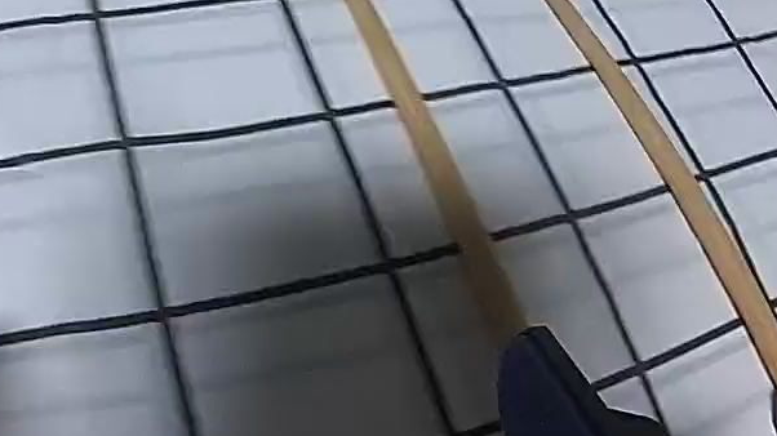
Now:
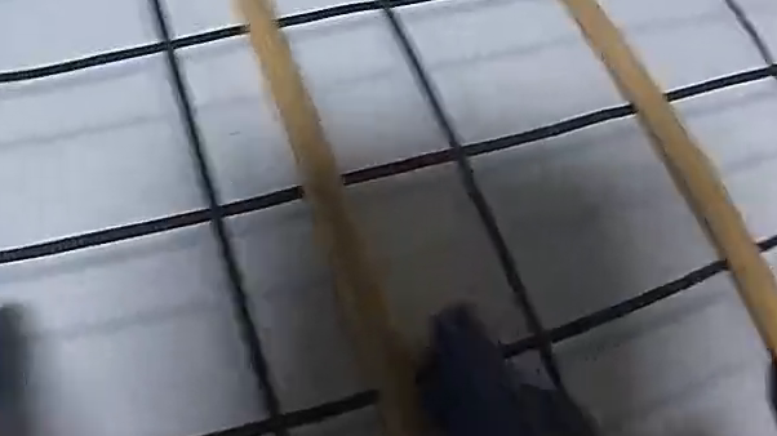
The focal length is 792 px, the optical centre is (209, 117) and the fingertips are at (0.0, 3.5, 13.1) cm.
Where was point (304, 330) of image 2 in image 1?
[465, 368]
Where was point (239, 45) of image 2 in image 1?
[390, 117]
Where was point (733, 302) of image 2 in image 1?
[749, 347]
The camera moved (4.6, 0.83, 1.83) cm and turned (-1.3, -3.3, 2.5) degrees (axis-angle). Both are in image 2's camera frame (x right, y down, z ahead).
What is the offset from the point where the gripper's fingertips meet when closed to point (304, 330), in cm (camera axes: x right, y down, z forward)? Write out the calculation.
Match in image 1: (465, 368)
Lens distortion: too large to triangulate
Depth by eye ≈ 12.6 cm
Right of the camera = (x - centre x) * depth / focal length = (304 - 209) * 12.6 / 792 = 1.5 cm
Down from the camera = (y - centre y) * depth / focal length = (330 - 117) * 12.6 / 792 = 3.4 cm
From the fingertips = (right, down, depth) - fingertips = (1.5, 3.4, 12.6) - (0.0, 3.5, 13.1) = (1.5, -0.1, -0.5) cm
Would closing now pinch that exact spot? yes
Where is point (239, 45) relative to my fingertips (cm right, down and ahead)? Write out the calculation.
Match in image 1: (390, 117)
Lens distortion: small
With the camera's turn undone = (390, 117) rotated by (1.3, 3.3, -2.5) degrees = (438, 90)
Shift in x = 438 - 239 = 199 px
Pixels from centre = 438 - 209 = 229 px
Depth = (focal length * move right - pixels from centre * move ahead) / shift = (792 * 4.6 - 229 * 1.83) / 199 = (3643.2 - 419.07) / 199 = 3224.13 / 199 = 16.2 cm
Right of the camera = (x - centre x) * depth / focal length = (239 - 209) * 16.2 / 792 = 0.6 cm
Down from the camera = (y - centre y) * depth / focal length = (45 - 117) * 16.2 / 792 = -1.5 cm
From the fingertips = (right, down, depth) - fingertips = (0.6, -1.5, 16.2) - (0.0, 3.5, 13.1) = (0.6, -5.0, 3.1) cm
Would closing now pinch that exact spot? no
